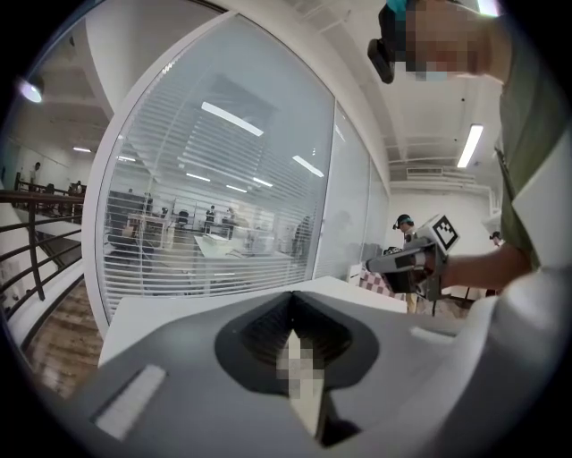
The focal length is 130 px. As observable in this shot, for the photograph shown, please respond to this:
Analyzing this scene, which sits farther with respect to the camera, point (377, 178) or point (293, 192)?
point (377, 178)

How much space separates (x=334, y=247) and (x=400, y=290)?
0.885m

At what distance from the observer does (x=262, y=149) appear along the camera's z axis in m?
0.567

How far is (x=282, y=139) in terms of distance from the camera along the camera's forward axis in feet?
2.065

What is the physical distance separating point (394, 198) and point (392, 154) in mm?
1115

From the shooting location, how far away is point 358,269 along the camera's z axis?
4.187ft

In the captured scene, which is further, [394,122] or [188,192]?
[394,122]

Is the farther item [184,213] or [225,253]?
[225,253]

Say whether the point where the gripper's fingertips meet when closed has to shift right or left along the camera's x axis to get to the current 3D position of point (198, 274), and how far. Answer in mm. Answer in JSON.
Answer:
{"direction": "left", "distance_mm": 335}

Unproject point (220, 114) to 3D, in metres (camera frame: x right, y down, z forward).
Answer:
(-0.265, -0.451, 0.412)

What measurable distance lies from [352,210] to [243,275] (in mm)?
1157

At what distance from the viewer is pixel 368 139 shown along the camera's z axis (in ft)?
4.965

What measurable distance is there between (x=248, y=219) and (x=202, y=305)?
37.8 centimetres

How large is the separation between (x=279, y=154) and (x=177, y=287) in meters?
0.723

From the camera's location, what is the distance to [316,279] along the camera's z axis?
0.917 meters

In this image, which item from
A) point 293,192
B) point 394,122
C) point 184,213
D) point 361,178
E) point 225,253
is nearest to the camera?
point 184,213

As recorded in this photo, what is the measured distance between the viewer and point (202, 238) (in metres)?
0.445

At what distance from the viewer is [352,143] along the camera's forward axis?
1.180m

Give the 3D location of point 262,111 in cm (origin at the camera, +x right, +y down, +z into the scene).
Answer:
(-11.8, -55.7, 52.7)

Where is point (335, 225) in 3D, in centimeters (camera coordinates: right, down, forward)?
(38.9, -0.8, 103.7)

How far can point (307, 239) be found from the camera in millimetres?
840

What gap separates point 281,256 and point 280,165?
1.555 ft

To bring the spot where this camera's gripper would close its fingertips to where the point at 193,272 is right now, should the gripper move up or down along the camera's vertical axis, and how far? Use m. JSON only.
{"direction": "down", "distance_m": 0.113}

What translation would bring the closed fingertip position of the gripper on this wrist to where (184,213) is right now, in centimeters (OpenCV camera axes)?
(-35.8, -10.0, 28.7)

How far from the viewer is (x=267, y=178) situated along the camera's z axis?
608mm

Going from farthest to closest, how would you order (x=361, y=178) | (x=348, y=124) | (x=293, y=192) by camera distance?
(x=361, y=178) > (x=348, y=124) > (x=293, y=192)

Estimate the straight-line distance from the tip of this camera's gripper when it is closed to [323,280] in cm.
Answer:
89.6
